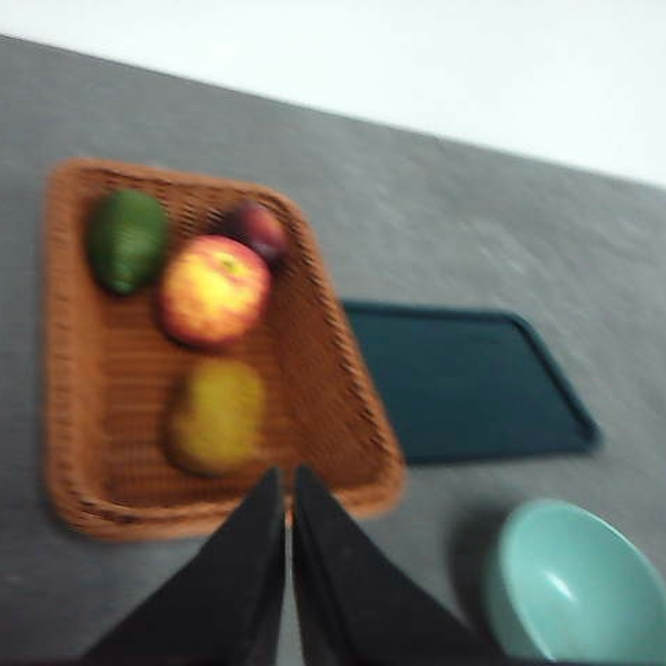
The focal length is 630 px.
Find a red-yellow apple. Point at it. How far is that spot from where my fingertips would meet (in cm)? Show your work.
Where the fingertips would meet: pixel (294, 485), depth ≈ 12.3 cm
Red-yellow apple: pixel (212, 287), depth ≈ 39.7 cm
Ahead = object depth - fingertip depth = 39.7 - 12.3 = 27.4 cm
Right of the fingertips ≈ -4.9 cm
Down from the fingertips ≈ -5.9 cm
Straight-line distance = sqrt(ahead^2 + right^2 + down^2) = sqrt(27.4^2 + (-4.9)^2 + (-5.9)^2) = 28.5 cm
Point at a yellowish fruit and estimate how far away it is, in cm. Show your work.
Pixel: (215, 414)
Edges: (215, 475), (219, 358)
Apparent size = sqrt((219 - 215)^2 + (475 - 358)^2) = 117 px
Physical size ≈ 6.7 cm
Distance = focal length * physical size / apparent size = 630 * 6.7 / 117 = 36.1 cm
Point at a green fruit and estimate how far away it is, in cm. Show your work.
Pixel: (125, 240)
Edges: (126, 188), (126, 294)
Apparent size = 294 - 188 = 106 px
Physical size ≈ 7.6 cm
Distance = focal length * physical size / apparent size = 630 * 7.6 / 106 = 45.2 cm
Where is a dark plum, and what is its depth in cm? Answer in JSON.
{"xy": [254, 229], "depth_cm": 45.5}
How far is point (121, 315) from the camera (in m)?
0.436
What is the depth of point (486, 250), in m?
0.716
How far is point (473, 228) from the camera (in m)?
0.742
